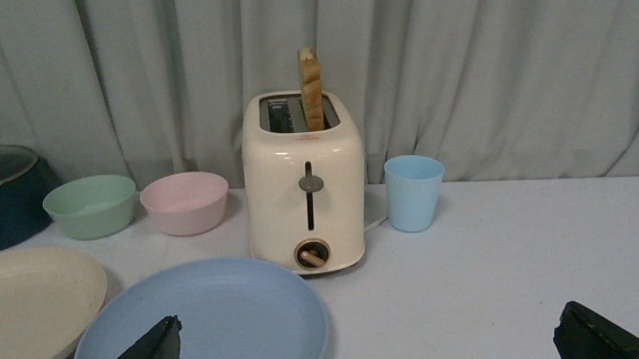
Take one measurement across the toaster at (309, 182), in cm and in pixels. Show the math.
Physical span ≈ 12.7 cm
Edges: (244, 185), (364, 180)
Apparent span = √((364 - 244)² + (185 - 180)²) = 120 px
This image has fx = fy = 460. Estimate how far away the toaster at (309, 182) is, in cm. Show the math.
Depth = focal length · physical span / apparent span = 460 · 12.7 / 120 = 48.7 cm
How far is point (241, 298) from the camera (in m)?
0.504
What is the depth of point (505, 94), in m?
0.653
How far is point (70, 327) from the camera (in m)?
0.463
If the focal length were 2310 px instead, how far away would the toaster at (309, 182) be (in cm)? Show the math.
Depth = focal length · physical span / apparent span = 2310 · 12.7 / 120 = 244.5 cm
